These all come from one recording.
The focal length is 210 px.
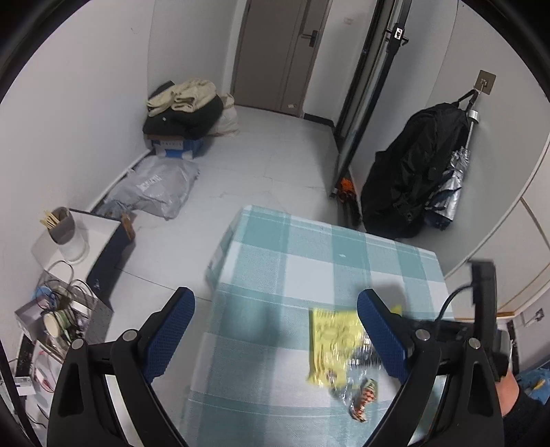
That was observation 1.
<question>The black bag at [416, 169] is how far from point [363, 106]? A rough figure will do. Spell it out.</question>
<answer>Eighty-one centimetres.</answer>
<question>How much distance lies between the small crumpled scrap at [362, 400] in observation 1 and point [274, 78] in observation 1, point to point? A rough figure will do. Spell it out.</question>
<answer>Two hundred fifty-five centimetres.</answer>
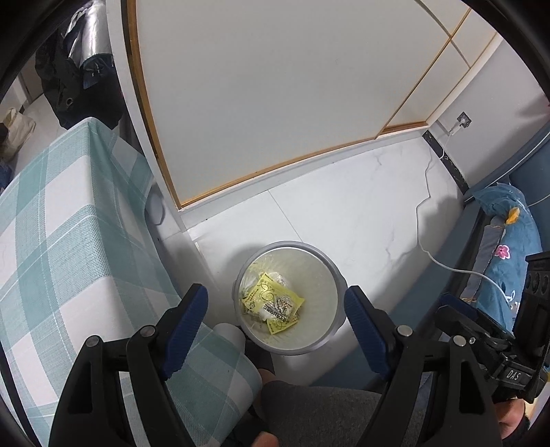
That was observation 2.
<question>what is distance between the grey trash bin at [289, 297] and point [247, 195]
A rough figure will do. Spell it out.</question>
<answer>Thirty-three centimetres.</answer>
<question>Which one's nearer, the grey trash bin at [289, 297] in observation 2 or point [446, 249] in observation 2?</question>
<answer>The grey trash bin at [289, 297] in observation 2.</answer>
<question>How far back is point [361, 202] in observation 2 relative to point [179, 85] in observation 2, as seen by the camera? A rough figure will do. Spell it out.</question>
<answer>Fifty-five centimetres.</answer>
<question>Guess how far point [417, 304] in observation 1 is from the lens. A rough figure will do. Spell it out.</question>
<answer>Thirty centimetres.</answer>
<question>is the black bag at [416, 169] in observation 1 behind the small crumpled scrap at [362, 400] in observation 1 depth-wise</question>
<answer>Yes.</answer>
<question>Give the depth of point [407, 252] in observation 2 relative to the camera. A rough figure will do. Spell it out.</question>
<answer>Seventy-two centimetres.</answer>
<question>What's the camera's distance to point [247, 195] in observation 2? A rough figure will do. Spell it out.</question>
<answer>Sixty-four centimetres.</answer>
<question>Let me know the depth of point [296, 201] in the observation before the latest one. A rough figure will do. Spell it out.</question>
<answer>One hundred ten centimetres.</answer>
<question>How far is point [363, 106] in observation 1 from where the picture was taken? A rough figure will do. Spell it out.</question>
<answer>Ninety-seven centimetres.</answer>
